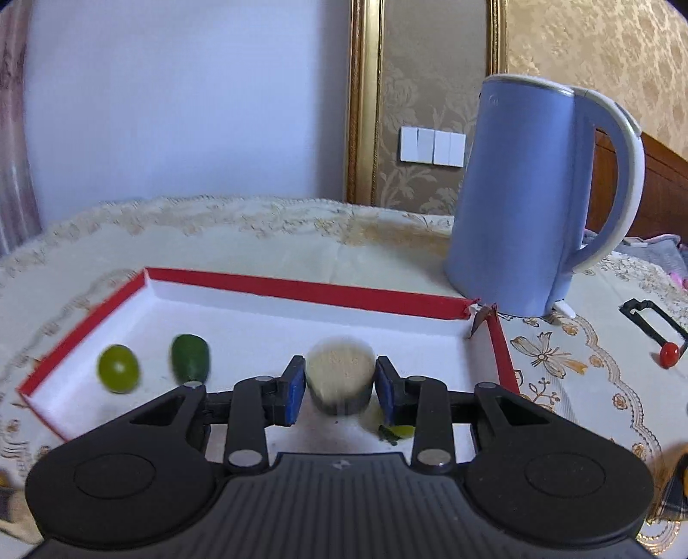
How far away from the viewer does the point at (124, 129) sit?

0.738 metres

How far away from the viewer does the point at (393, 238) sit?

0.439 metres

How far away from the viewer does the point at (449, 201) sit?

0.813 metres

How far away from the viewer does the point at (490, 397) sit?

0.079 metres

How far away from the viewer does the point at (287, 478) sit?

0.051 metres

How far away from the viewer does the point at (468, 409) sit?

0.085 metres

